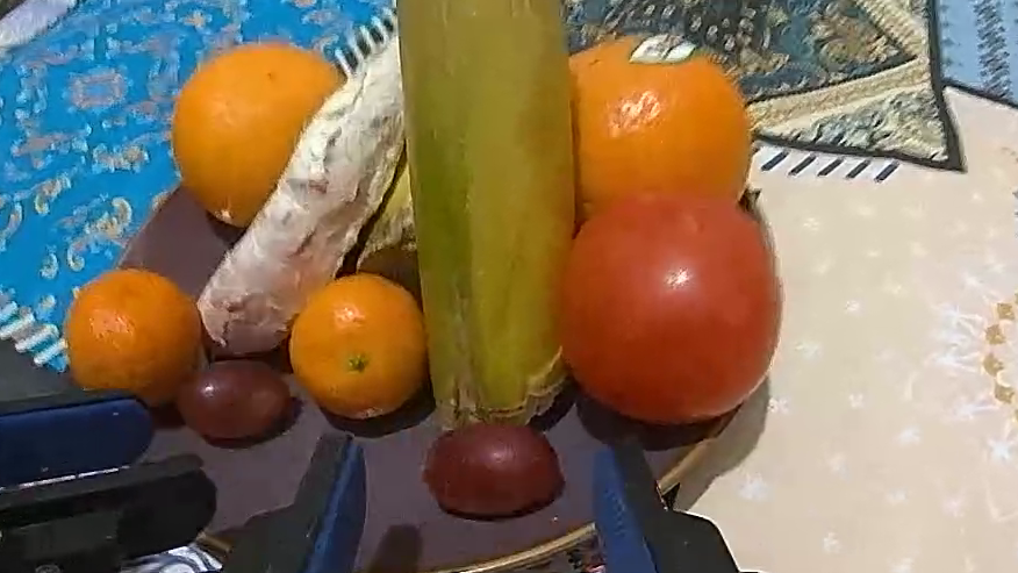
| the red tomato grasp width (centimeters) | 4.5 |
| measured depth of the red tomato (centimeters) | 13.4 |
| the dark red date-like fruit located at (484,471) size along longest axis (centimeters) | 2.9 |
| 3D dist the dark red date-like fruit located at (484,471) to the dark plate located at (413,539) (centimeters) | 2.2 |
